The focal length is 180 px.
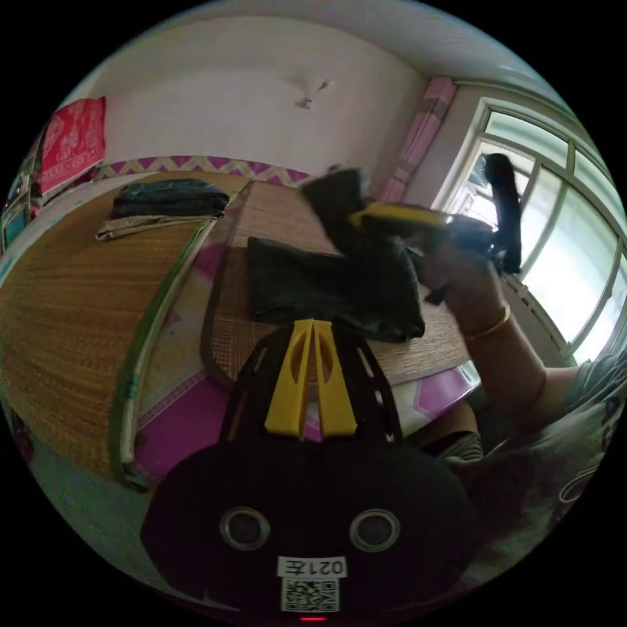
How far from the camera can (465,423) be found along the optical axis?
1.754ft

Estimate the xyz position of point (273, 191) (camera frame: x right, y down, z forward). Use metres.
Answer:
(-0.379, -1.083, 1.324)

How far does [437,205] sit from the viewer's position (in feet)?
4.972

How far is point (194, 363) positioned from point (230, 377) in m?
0.065

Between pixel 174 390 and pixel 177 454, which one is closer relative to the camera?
pixel 177 454

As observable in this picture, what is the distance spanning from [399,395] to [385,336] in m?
0.134

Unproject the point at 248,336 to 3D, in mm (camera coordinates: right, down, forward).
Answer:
(-113, 28, 287)

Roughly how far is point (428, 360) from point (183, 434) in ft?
1.662

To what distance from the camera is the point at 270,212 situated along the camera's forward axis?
827mm

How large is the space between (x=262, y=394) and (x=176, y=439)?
0.201m

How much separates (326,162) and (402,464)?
2521mm

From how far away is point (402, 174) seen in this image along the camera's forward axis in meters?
1.649

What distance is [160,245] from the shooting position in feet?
1.164

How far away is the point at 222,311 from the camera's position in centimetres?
30.2

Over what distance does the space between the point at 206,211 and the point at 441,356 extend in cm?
86.8

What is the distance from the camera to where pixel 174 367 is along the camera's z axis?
212 millimetres

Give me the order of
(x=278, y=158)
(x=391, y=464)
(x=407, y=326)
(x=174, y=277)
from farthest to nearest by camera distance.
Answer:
(x=278, y=158) → (x=407, y=326) → (x=174, y=277) → (x=391, y=464)

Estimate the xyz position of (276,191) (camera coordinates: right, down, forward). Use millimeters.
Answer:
(-358, -1105, 1354)

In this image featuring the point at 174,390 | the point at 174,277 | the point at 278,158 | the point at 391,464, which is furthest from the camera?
the point at 278,158

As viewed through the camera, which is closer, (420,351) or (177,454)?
(177,454)

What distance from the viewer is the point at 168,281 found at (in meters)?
0.293

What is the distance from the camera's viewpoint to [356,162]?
176.4 cm

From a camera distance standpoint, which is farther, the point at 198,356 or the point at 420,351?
the point at 420,351
